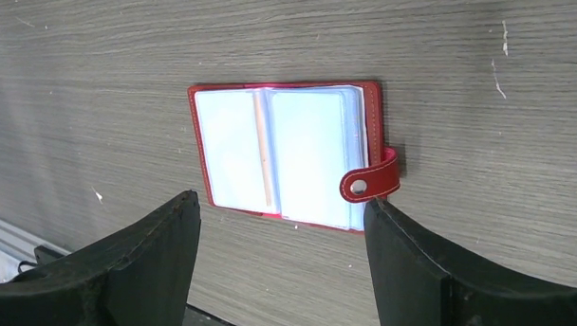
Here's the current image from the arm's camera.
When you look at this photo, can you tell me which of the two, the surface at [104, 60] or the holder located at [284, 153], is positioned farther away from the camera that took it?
surface at [104, 60]

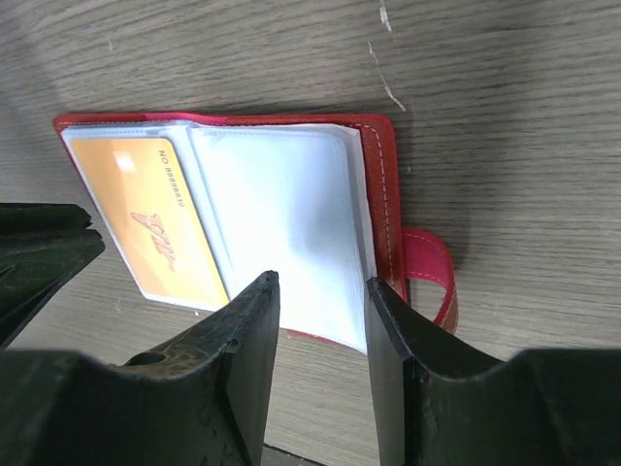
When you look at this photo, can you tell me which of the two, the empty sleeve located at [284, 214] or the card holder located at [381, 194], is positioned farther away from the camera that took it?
empty sleeve

